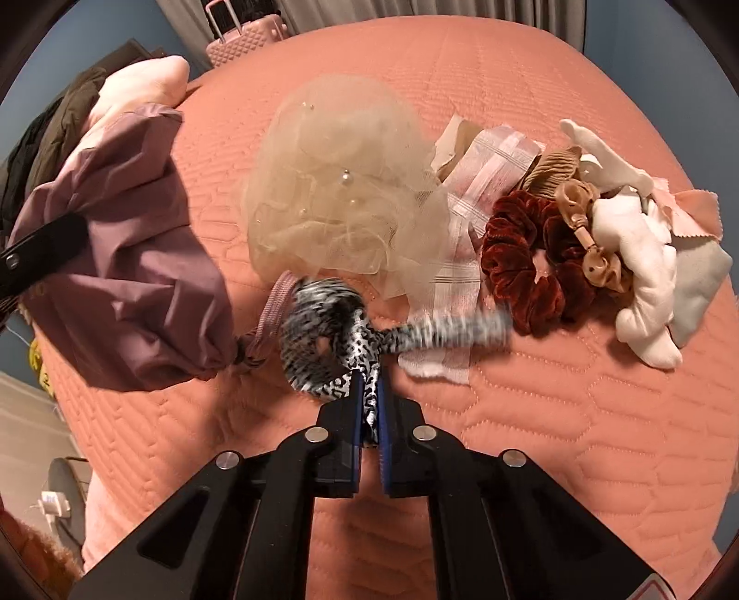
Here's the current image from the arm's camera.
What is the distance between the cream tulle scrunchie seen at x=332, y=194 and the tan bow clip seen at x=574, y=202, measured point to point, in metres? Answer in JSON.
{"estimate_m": 0.11}
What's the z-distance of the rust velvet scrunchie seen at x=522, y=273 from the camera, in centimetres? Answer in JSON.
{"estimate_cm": 12}
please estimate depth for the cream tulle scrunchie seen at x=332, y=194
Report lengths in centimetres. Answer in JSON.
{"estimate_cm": 11}
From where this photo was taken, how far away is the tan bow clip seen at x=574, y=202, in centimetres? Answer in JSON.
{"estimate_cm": 10}
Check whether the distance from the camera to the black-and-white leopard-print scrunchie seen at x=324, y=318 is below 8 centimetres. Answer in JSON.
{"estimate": false}
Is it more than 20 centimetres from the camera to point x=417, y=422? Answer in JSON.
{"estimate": false}
